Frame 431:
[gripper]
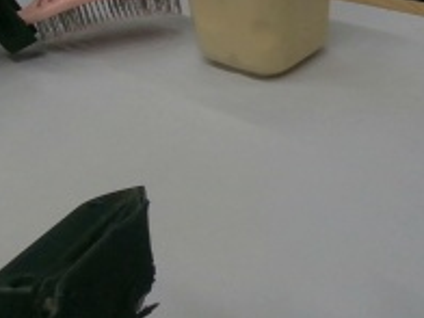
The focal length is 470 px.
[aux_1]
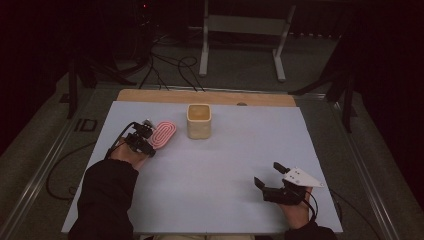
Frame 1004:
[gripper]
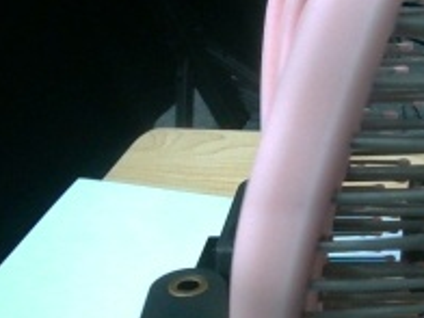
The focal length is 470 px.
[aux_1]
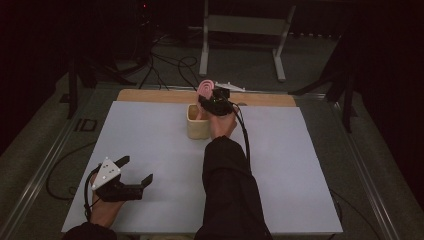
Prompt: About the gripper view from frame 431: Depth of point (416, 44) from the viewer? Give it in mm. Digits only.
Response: 363

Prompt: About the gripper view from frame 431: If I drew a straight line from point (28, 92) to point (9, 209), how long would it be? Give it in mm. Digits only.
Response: 136

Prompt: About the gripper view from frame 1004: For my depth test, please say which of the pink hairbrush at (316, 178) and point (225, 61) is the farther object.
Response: point (225, 61)

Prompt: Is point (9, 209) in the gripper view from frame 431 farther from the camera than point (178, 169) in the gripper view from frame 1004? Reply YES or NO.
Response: NO

